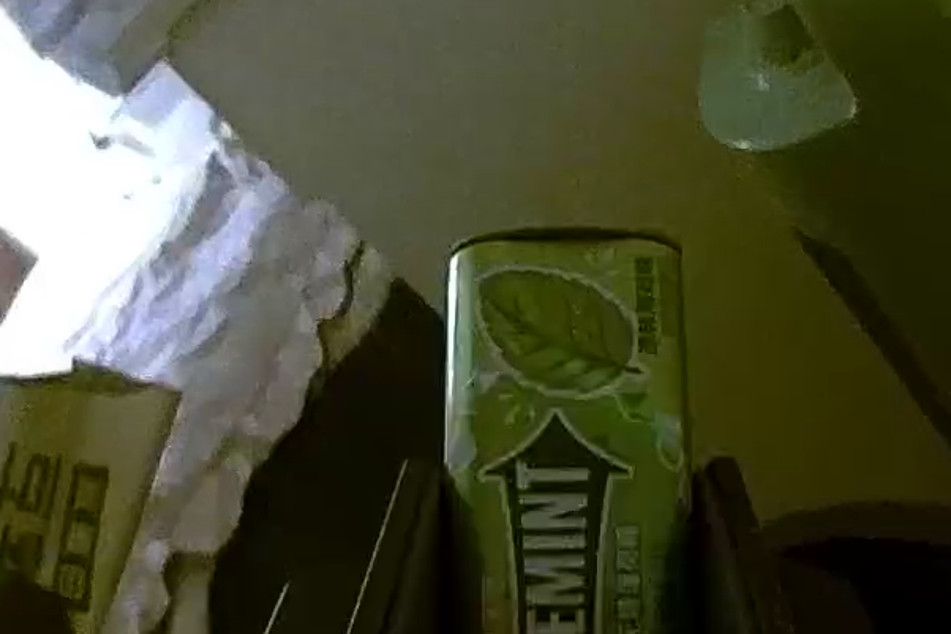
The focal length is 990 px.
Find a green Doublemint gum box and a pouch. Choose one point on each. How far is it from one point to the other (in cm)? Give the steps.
Green Doublemint gum box: pixel (571, 569), depth ≈ 10.8 cm
Pouch: pixel (70, 490), depth ≈ 20.3 cm
Offset across the image ≈ 11.6 cm
Depth offset = 20.3 − 10.8 = 9.5 cm
Straight-line distance = √(offset across the image² + depth offset²) = √(11.6² + 9.5²) = 15.0 cm
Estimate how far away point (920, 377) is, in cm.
37.3
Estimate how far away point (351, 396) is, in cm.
97.7
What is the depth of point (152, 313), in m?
1.62
